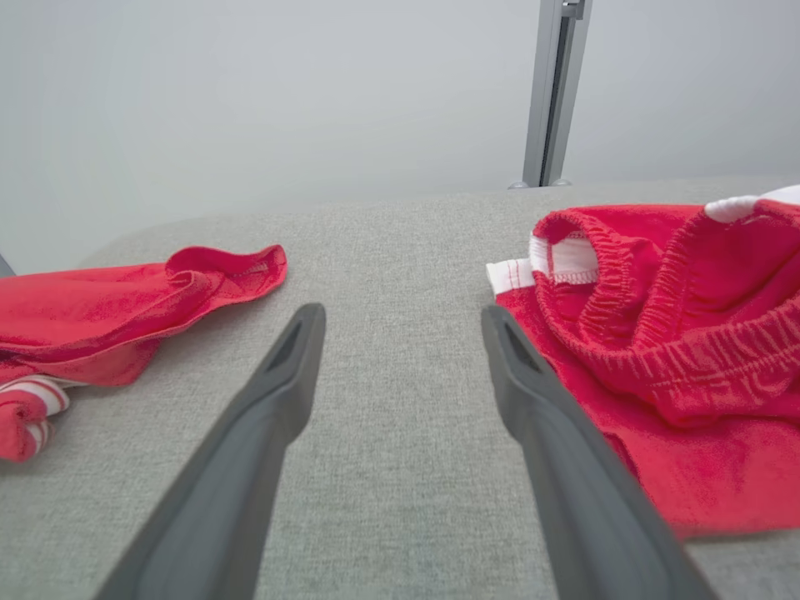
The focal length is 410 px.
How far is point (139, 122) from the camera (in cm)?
59.1
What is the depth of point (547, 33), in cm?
53.4
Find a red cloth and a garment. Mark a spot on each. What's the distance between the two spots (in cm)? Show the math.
Red cloth: at (73, 326), depth ≈ 20.5 cm
Garment: at (759, 388), depth ≈ 12.9 cm
Offset in the image plane ≈ 29.0 cm
Depth offset = 20.5 - 12.9 = 7.6 cm
Distance = sqrt(offset in the image plane^2 + depth offset^2) = sqrt(29.0^2 + 7.6^2) = 30.0 cm
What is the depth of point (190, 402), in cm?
20.0
